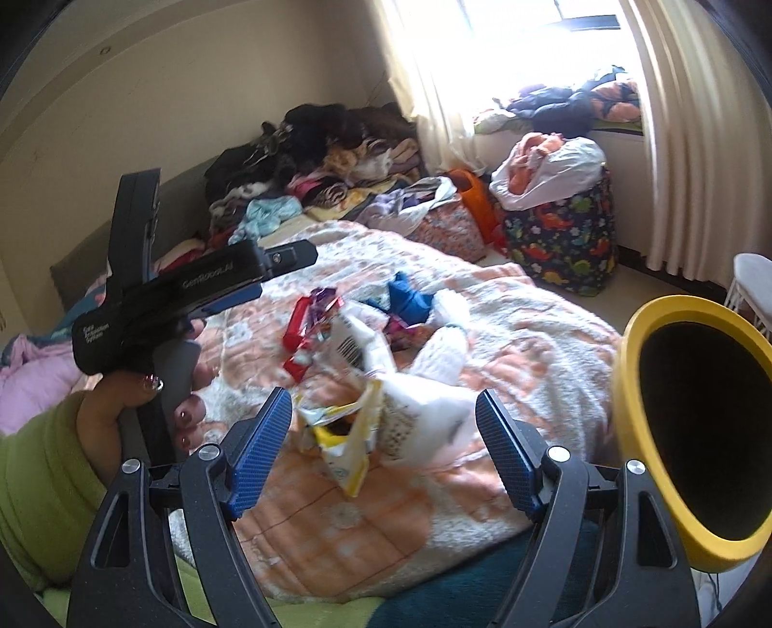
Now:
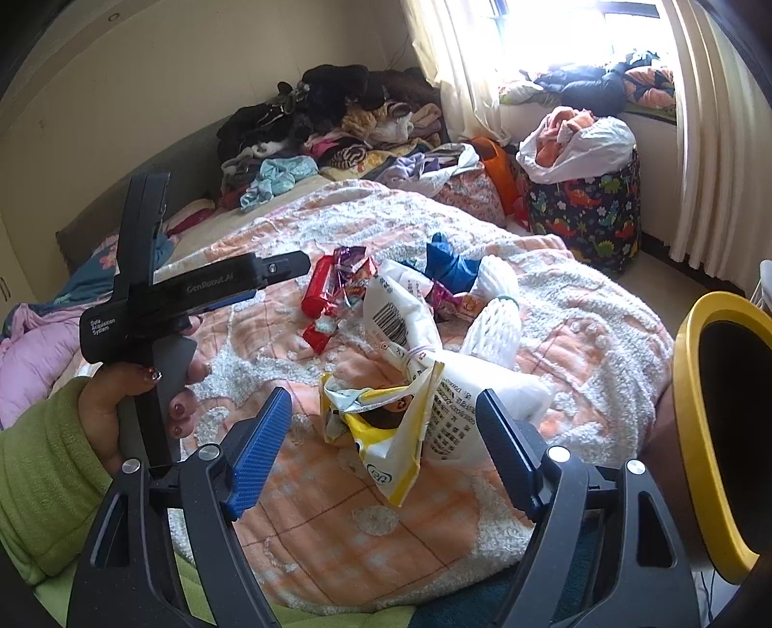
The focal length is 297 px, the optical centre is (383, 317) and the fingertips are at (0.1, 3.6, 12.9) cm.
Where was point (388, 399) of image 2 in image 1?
[345, 412]
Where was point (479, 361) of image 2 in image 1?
[423, 379]
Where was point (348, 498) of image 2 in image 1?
[319, 497]
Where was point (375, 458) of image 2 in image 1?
[334, 457]
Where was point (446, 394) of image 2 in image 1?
[390, 406]
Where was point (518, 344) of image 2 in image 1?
[463, 365]
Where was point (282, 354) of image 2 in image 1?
[267, 383]
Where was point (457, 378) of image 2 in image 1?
[399, 392]
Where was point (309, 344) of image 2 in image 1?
[289, 374]
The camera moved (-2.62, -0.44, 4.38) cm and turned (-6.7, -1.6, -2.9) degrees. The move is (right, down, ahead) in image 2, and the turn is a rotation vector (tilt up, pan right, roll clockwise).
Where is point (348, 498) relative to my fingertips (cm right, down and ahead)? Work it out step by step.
Match in image 1: (319, 497)
Lens distortion: too large to triangulate
Estimated depth ~ 16.2 cm
Right of the camera ~ -2.3 cm
Down from the camera ~ 11.5 cm
Offset = (right, down, depth) - fingertips = (-2.3, 11.5, 16.2) - (0.1, 3.6, 12.9) = (-2.4, 7.9, 3.3) cm
Would closing now pinch that exact spot? no
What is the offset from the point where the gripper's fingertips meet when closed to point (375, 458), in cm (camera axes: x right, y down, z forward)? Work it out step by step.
Match in image 1: (334, 457)
Lens distortion: too large to triangulate
Estimated depth ~ 13.5 cm
Right of the camera ~ -0.4 cm
Down from the camera ~ 7.0 cm
Offset = (right, down, depth) - fingertips = (-0.4, 7.0, 13.5) - (0.1, 3.6, 12.9) = (-0.5, 3.4, 0.6) cm
Would closing now pinch that exact spot? no
